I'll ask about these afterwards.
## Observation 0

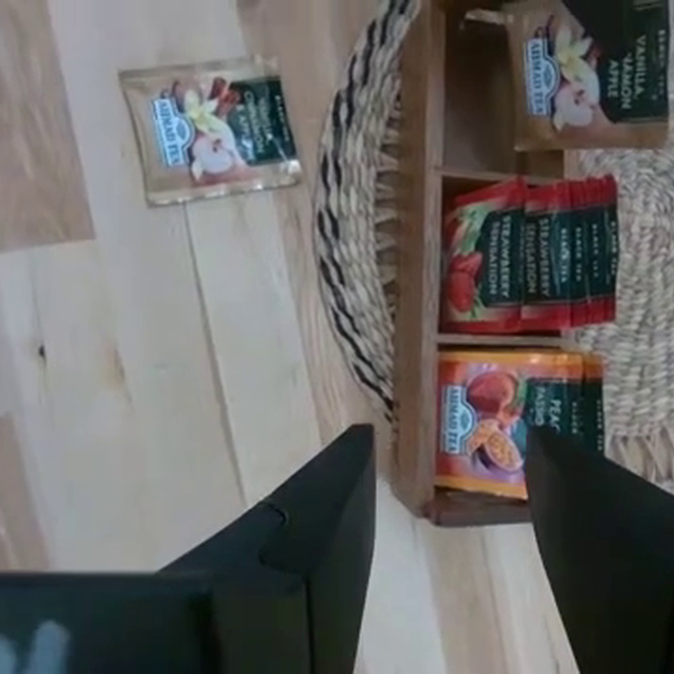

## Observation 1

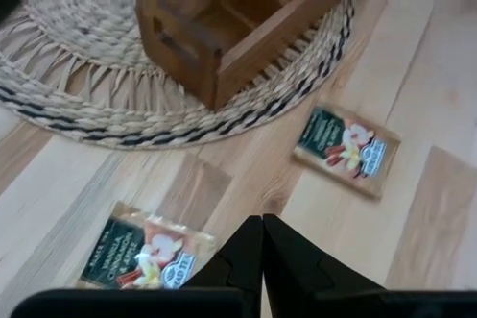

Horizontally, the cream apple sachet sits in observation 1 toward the right.
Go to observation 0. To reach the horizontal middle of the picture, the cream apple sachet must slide right.
